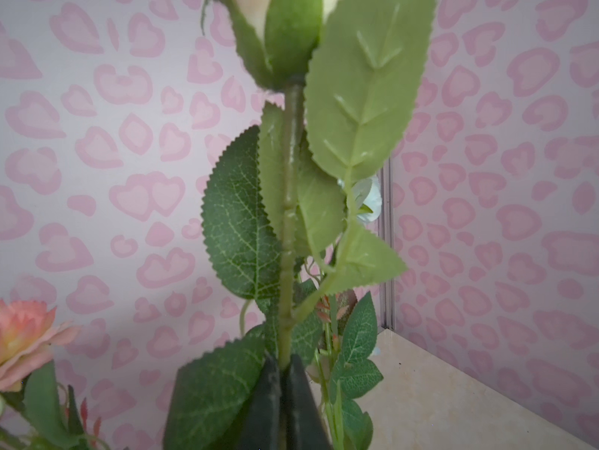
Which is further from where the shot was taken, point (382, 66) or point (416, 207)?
point (416, 207)

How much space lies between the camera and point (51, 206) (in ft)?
1.171

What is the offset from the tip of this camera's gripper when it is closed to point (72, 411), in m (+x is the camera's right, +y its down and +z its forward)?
(-0.119, 0.046, 0.034)

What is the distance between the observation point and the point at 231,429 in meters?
0.069

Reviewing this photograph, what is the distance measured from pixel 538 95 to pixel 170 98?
0.653m

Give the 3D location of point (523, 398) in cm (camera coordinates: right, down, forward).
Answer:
(50.4, 36.7, 60.4)

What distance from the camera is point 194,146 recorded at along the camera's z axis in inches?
18.24

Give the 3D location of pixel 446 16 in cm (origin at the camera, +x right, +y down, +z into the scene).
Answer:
(30.7, -41.1, 55.0)

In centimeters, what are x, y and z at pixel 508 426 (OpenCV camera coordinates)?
(40.5, 36.6, 51.8)

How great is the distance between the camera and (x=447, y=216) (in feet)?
2.102

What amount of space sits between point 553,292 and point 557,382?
182 mm

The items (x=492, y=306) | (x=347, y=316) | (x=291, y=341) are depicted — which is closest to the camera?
(x=291, y=341)

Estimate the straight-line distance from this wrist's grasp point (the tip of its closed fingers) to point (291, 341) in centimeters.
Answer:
1.3

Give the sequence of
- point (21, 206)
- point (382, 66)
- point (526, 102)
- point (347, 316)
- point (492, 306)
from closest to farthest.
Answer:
point (382, 66), point (347, 316), point (21, 206), point (526, 102), point (492, 306)

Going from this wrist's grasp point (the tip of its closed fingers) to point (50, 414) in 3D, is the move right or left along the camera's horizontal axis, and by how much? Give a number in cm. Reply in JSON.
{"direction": "left", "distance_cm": 12.2}

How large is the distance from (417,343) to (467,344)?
0.486ft

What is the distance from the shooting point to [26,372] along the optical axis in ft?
0.387

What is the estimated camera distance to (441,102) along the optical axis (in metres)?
0.594

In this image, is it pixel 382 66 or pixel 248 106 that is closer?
pixel 382 66

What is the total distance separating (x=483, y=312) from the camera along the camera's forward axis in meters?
0.628

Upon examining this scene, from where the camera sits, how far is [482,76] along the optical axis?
52.7cm

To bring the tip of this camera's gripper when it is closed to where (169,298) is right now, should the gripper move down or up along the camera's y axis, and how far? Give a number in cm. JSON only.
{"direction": "down", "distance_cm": 8.1}

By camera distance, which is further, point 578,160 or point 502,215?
point 502,215

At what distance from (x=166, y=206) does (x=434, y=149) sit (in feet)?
2.016

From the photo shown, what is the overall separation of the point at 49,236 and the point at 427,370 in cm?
82.6

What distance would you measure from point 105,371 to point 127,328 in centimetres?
7.3

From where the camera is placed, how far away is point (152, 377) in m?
0.464
